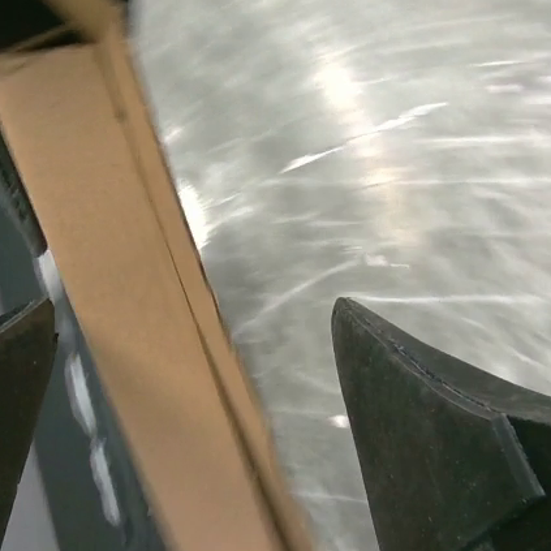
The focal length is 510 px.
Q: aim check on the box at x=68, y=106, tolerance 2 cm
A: no
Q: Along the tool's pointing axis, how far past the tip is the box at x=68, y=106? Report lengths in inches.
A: Roughly 1.2 in ahead of the tips.
